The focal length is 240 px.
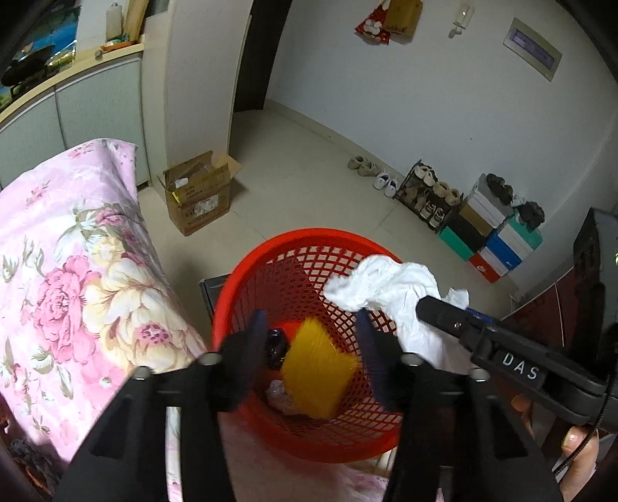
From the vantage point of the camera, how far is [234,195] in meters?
1.161

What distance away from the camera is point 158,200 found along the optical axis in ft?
3.314

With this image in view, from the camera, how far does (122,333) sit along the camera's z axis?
0.110m

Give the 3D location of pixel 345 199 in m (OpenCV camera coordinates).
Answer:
(0.222, -0.345, 1.388)

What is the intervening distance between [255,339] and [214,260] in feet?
2.935

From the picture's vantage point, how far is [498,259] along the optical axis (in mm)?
1250

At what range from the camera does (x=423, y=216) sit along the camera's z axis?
1.462 m

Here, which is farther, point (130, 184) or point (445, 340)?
point (130, 184)

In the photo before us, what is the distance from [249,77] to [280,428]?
2267mm

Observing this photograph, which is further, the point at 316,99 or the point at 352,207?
the point at 316,99

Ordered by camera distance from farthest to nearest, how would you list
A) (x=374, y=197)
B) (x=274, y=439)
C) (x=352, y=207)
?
(x=374, y=197)
(x=352, y=207)
(x=274, y=439)

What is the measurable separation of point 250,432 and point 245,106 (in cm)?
233.7

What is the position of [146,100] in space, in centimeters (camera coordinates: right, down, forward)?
(-65.9, -63.4, 64.2)

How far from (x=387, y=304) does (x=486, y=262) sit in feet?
5.445

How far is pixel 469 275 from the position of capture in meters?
1.333

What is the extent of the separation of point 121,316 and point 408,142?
1828mm

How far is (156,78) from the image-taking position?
52.2 centimetres

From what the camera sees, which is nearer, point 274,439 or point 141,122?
point 274,439

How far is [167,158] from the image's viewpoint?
2.523 ft

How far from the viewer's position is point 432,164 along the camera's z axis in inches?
57.40

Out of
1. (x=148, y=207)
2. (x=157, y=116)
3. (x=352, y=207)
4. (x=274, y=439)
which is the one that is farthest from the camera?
(x=352, y=207)

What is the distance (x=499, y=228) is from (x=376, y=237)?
2.943 ft

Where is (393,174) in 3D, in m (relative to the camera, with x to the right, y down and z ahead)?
(0.657, -0.628, 1.669)
